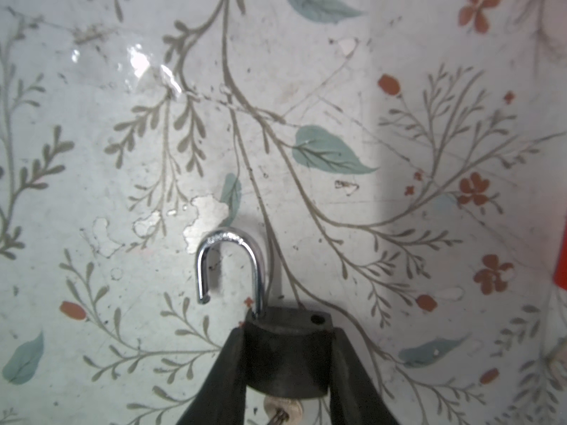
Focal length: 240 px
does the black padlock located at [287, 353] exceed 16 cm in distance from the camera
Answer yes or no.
no
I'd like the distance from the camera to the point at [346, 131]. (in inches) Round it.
It's about 3 in away.
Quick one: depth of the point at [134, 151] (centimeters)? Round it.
It's roughly 9 cm from the lens.
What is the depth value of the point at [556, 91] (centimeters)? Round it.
Its depth is about 8 cm.
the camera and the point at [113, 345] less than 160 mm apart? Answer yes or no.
yes
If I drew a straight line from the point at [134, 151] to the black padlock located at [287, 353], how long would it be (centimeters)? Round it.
That's roughly 9 cm.
